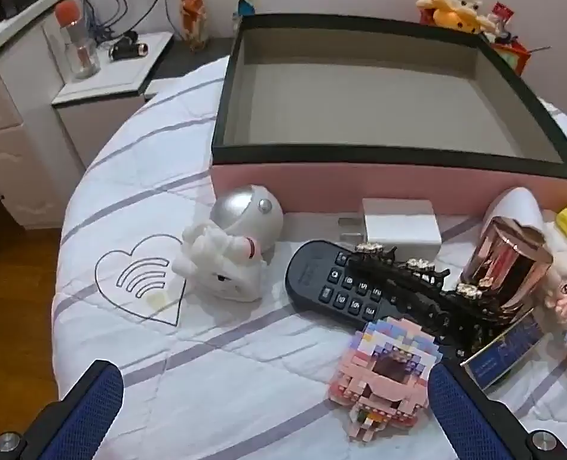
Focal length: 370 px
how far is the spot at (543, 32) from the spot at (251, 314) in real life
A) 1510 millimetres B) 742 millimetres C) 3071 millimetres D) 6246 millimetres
A)
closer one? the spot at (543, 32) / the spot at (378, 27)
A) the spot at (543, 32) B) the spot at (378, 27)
B)
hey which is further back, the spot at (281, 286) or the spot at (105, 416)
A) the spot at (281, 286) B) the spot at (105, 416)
A)
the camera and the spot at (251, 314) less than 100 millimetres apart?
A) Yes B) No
B)
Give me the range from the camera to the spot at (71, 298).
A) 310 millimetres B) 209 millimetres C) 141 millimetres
B)
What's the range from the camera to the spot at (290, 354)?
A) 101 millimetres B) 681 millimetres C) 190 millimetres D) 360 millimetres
C)
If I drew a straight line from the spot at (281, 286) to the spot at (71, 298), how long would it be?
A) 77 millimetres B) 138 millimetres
B)
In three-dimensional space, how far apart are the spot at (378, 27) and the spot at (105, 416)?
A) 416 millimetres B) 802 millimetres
A)
